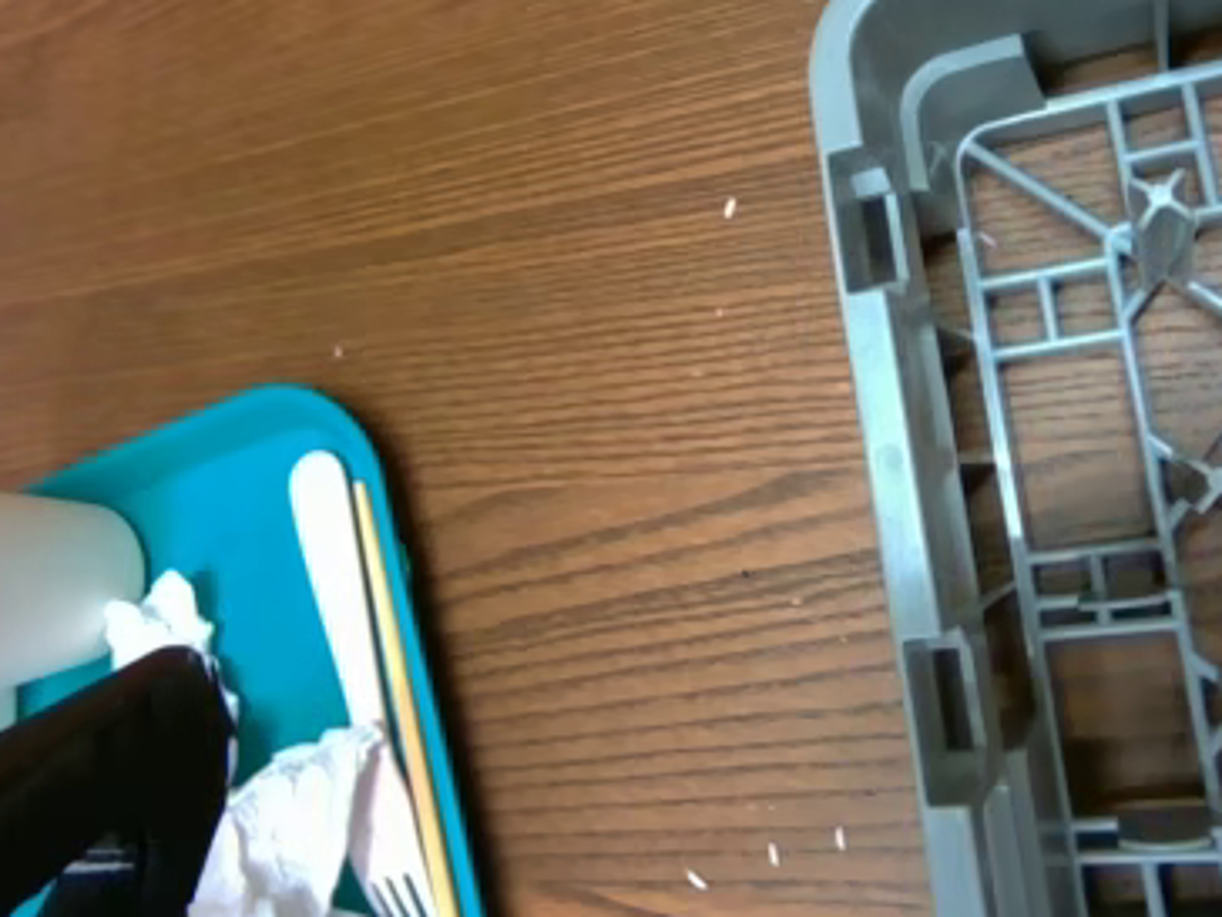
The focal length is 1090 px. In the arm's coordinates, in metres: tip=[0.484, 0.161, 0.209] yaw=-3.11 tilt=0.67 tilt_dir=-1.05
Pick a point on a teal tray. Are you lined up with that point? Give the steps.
Teal tray: pixel (193, 482)
Where the gripper would land if lowered straight down: (952, 586)
Error right in the picture ~ -0.291 m
Error up in the picture ~ 0.015 m
Picture right, in the arm's axes = (cos(yaw), sin(yaw)) = (cos(-3.11), sin(-3.11)) = (-1.000, -0.032)
Picture up, in the arm's axes = (-sin(yaw), cos(yaw)) = (0.032, -1.000)
Move = error right * picture right + error up * picture up = -0.291 * (-1.000, -0.032) + 0.015 * (0.032, -1.000) = (0.291, -0.006) m
New position = tip + move = (0.484, 0.161) + (0.291, -0.006) = (0.775, 0.155) m
Length of the move = sqrt(0.291**2 + (-0.006)**2) = 0.291 m
Lined up (within 0.02 m)? 0.291 >= 0.02, so no
